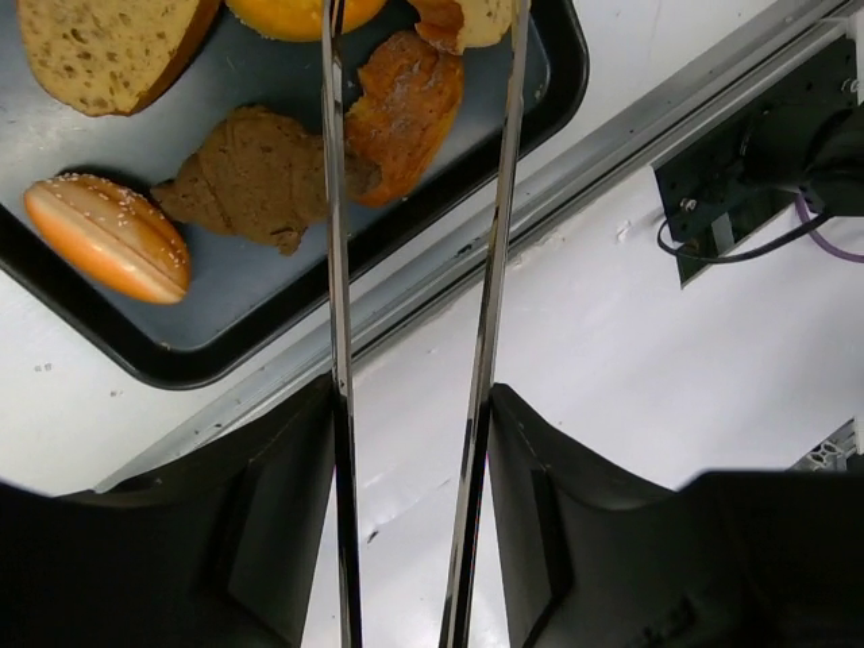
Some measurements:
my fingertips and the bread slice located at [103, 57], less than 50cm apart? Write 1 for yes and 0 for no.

1

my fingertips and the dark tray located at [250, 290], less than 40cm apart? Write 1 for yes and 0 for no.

1

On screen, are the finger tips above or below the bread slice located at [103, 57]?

below

